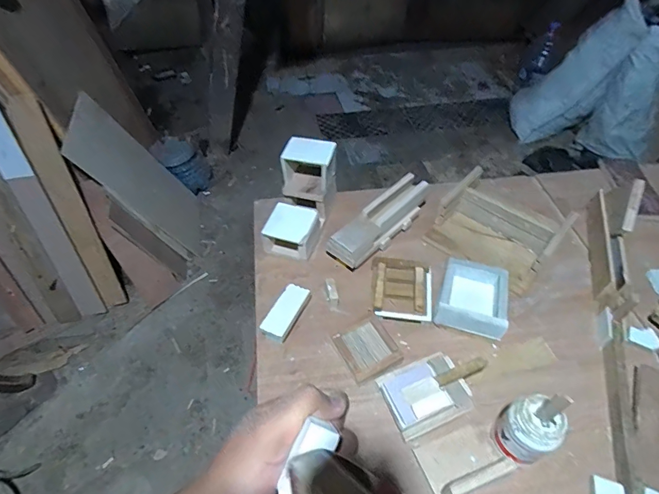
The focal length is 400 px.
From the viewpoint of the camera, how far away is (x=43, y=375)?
144.6cm

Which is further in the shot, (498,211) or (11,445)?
(11,445)

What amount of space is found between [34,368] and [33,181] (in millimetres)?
667

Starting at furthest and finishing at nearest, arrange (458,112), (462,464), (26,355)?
(458,112), (26,355), (462,464)

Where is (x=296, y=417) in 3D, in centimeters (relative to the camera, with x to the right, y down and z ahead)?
(-2.0, 10.2, 24.2)

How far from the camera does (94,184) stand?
1.40m

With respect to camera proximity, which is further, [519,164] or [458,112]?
[458,112]

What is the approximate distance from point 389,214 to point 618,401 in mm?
556

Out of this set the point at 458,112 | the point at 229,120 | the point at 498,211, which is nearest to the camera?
the point at 498,211

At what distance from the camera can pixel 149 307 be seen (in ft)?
5.47

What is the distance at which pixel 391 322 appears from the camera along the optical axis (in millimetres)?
833

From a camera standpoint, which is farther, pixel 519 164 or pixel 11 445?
pixel 519 164

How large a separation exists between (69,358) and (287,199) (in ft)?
3.67

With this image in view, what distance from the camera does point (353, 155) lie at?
2.34m

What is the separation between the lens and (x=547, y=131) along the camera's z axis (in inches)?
93.85

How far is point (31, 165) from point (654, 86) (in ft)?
8.99

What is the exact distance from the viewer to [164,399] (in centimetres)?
142.8

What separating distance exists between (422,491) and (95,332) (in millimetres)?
1406

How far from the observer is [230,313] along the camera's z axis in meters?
1.66

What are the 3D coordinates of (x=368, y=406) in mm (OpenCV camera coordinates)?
(71, 286, 726)

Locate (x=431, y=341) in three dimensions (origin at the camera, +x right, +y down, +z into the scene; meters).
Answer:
(0.205, 0.188, 0.810)

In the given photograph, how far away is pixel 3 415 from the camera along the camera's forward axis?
1.37 m

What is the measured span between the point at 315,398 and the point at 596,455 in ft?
2.20
